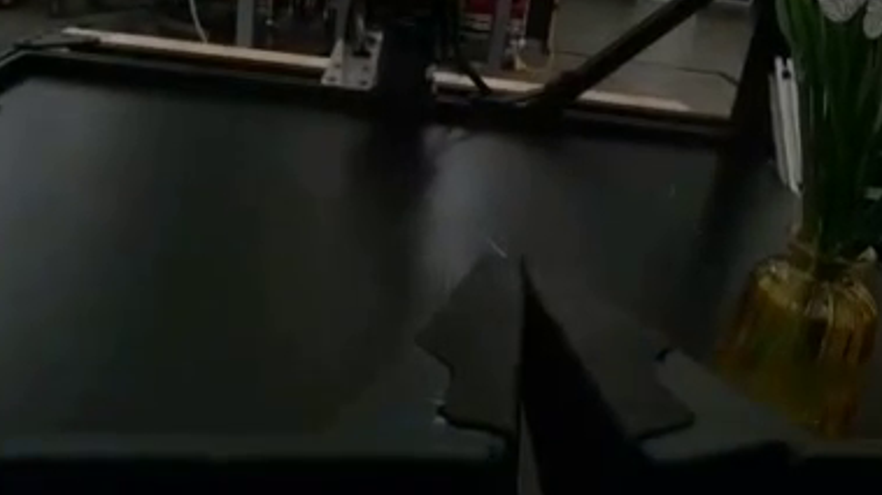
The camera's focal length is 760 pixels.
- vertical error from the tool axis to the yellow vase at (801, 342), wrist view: 12.2cm down
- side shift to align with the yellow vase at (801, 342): 13.2cm to the right
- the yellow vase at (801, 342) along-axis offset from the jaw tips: 16.9cm
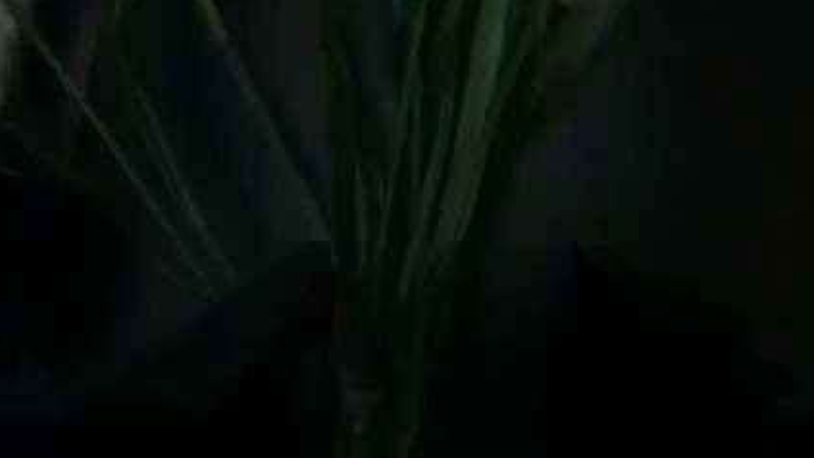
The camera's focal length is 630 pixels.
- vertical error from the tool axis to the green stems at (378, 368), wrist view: 2.1cm down
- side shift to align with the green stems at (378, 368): 1.4cm to the left
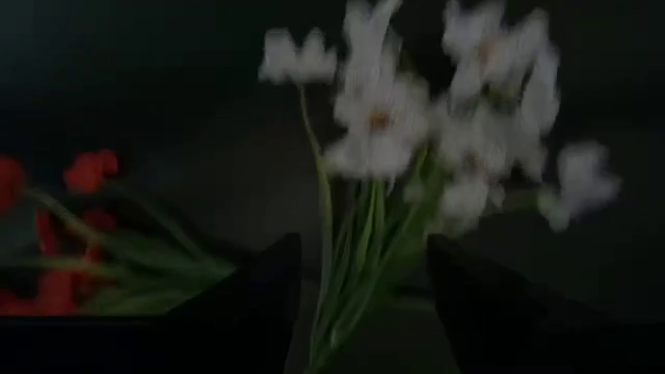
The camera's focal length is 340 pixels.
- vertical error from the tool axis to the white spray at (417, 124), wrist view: 2.5cm up
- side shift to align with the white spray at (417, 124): 3.2cm to the right
